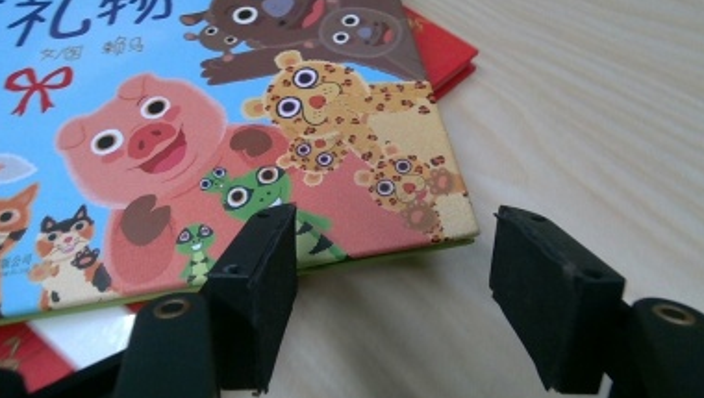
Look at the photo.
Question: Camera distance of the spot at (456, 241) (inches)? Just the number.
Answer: 4.4

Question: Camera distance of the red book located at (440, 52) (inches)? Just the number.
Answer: 6.6

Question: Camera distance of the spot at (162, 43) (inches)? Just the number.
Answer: 6.5

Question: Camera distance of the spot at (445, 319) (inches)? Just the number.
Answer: 5.0

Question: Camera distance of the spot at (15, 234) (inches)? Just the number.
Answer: 4.4

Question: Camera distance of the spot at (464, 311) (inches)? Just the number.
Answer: 5.0

